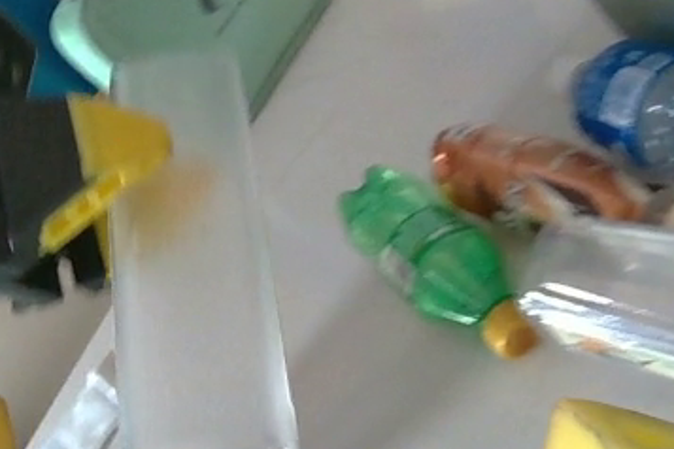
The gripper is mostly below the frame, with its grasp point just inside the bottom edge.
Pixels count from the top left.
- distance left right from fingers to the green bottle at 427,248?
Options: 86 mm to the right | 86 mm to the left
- 86 mm to the right
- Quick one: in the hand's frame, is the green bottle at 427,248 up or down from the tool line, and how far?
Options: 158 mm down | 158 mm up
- 158 mm down
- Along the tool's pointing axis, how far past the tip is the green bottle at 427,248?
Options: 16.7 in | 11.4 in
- 11.4 in
